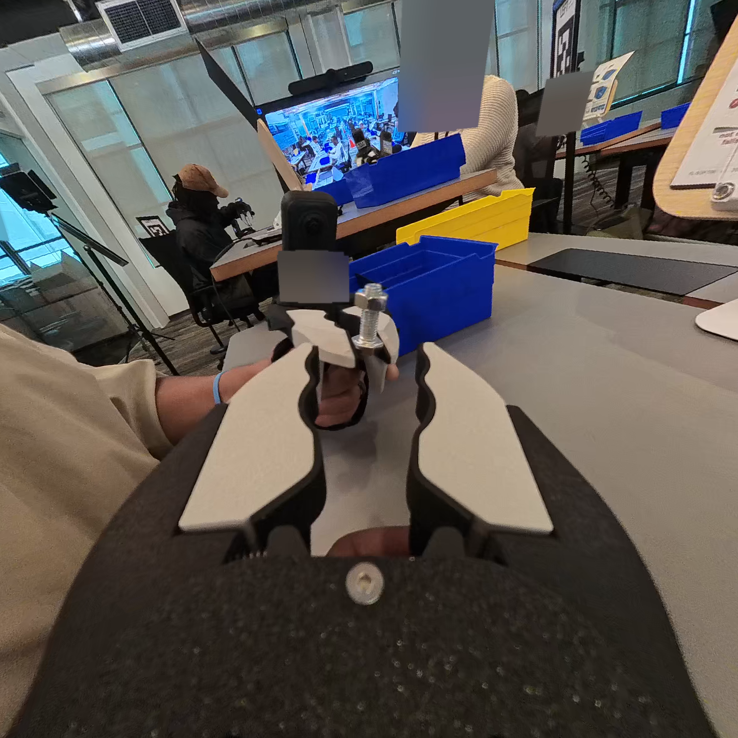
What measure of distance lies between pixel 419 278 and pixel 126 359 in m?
4.161

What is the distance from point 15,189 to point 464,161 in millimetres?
3696

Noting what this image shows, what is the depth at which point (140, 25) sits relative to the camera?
288.5cm

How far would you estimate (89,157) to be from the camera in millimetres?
3720

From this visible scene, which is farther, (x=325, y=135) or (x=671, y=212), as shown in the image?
(x=325, y=135)

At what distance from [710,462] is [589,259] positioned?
43.4 centimetres

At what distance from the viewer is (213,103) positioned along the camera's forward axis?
382.4cm

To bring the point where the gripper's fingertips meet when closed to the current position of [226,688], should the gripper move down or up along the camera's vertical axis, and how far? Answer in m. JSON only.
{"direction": "down", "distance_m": 0.050}

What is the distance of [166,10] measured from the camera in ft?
9.464

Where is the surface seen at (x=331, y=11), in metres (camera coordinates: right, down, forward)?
(-0.436, -4.200, 3.639)

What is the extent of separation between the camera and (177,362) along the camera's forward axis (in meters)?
3.048

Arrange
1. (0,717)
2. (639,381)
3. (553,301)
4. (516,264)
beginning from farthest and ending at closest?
(516,264) > (553,301) > (639,381) > (0,717)

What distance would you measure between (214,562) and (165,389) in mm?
391

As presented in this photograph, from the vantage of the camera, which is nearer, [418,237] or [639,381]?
[639,381]

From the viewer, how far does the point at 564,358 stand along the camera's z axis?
334mm

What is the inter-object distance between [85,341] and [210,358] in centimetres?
225.2

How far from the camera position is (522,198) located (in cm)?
64.9

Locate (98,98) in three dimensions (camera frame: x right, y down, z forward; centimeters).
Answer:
(-308.3, -309.2, 353.5)

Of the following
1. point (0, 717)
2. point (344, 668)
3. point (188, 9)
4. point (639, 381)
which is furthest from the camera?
point (188, 9)

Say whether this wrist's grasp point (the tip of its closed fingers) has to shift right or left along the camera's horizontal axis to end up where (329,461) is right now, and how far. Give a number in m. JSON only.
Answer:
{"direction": "left", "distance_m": 0.038}

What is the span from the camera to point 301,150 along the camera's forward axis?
3314 millimetres

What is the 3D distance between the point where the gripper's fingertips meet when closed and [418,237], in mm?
550

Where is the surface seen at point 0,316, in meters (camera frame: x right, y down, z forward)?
(-4.025, -0.568, 3.379)

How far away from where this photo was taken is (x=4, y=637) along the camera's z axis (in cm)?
19.2

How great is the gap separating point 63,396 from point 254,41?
5.388 meters

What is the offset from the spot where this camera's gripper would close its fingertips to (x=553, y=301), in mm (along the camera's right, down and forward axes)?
(262, -86, 296)

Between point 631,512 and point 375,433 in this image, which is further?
point 375,433
